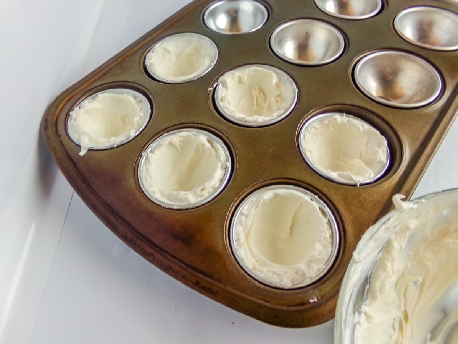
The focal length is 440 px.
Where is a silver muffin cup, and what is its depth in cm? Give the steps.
Position in the image: (256, 270)
Opposite edges: (229, 234), (339, 241)
Size in pixels = sqrt((339 - 229)^2 + (241 - 234)^2) = 110 px
Actual size ≈ 6.5 cm
Depth = focal length * actual size / size in pixels = 440 * 6.5 / 110 = 26.0 cm
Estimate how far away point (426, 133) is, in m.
0.298
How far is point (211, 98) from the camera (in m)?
0.329
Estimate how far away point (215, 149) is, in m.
0.301
